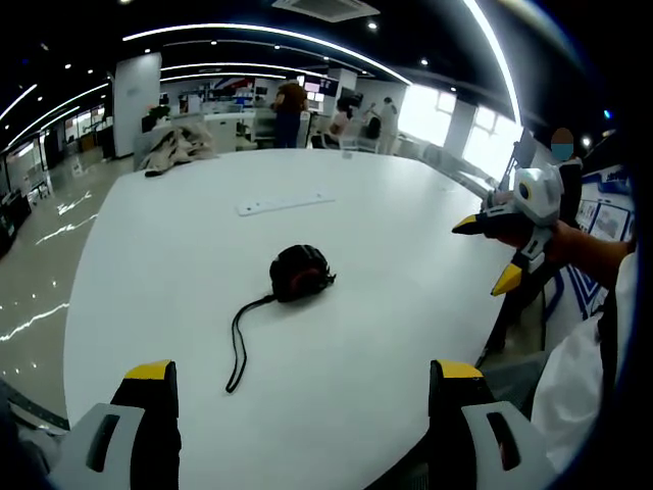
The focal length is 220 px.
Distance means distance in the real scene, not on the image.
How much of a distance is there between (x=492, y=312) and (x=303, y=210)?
22.53 inches

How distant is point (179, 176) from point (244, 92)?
5.131 meters

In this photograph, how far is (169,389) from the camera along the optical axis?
0.068 m

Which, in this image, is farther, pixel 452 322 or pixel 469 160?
pixel 469 160

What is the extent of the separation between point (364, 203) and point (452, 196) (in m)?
0.806

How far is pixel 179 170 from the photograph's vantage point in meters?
0.693

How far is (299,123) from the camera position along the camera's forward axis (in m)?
2.716

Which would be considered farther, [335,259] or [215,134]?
[215,134]

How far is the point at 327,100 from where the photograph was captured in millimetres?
3006

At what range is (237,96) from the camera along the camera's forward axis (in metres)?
3.955

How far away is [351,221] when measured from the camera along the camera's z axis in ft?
1.892

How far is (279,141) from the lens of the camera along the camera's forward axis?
283.8 cm

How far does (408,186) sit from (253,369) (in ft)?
3.414

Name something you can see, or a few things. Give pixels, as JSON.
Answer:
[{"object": "cord", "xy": [237, 348]}]

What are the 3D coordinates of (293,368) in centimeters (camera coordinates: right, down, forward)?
(-2.7, 14.6, 26.3)

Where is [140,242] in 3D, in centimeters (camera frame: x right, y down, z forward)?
(-39.3, -3.6, 37.6)

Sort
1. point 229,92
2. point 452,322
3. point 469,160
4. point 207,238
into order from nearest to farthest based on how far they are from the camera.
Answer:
point 452,322 < point 207,238 < point 469,160 < point 229,92

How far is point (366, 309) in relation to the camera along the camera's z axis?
0.358 metres
